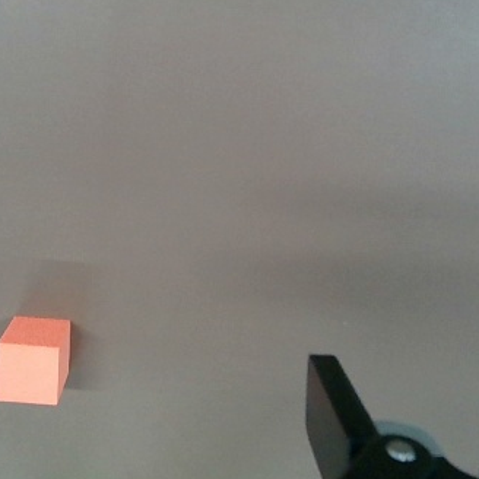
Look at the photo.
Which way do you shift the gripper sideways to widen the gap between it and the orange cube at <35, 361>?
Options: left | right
right

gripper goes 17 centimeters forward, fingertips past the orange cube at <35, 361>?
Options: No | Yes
No

